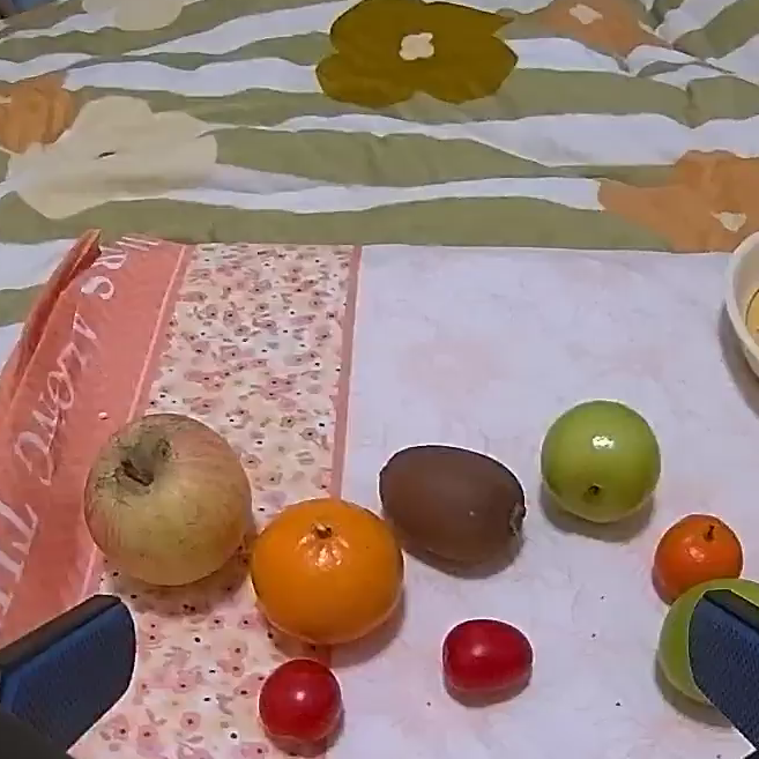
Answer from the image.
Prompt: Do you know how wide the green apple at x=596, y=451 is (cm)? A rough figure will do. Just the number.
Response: 5

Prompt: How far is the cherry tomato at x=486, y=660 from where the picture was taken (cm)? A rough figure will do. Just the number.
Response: 32

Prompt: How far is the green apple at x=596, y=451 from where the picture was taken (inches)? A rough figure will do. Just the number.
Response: 14

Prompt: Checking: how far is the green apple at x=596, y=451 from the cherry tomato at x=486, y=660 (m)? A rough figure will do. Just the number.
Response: 0.10

